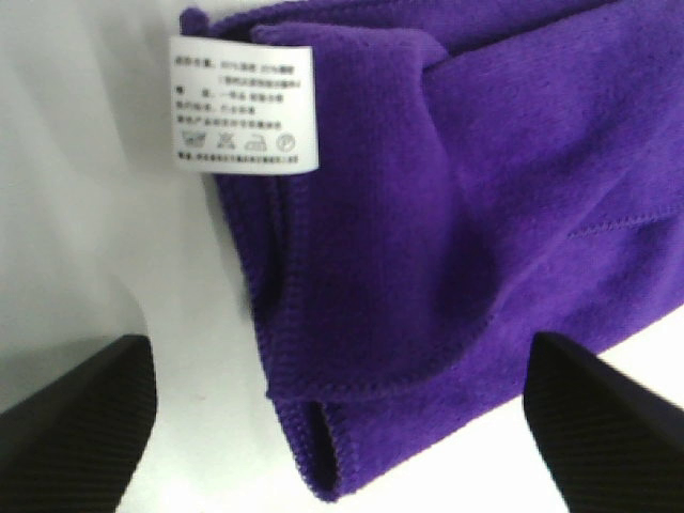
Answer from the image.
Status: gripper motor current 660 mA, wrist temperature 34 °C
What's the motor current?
660 mA
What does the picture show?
It shows a folded purple cloth with a white label, lying on a pale surface between two dark gripper fingertips.
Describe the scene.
A piece of purple fabric with stitched edges lies folded over itself on a pale surface. A white label with printed text and care symbols is attached near one corner. Two dark, rounded shapes, likely the gripper's fingertips, come in from the lower left and lower right.
From the camera's point of view, is the towel at [449, 214] or the spot at [138, 53] farther away? Return JSON.
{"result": "towel at [449, 214]"}
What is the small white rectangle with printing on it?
It is a care label attached to the cloth.
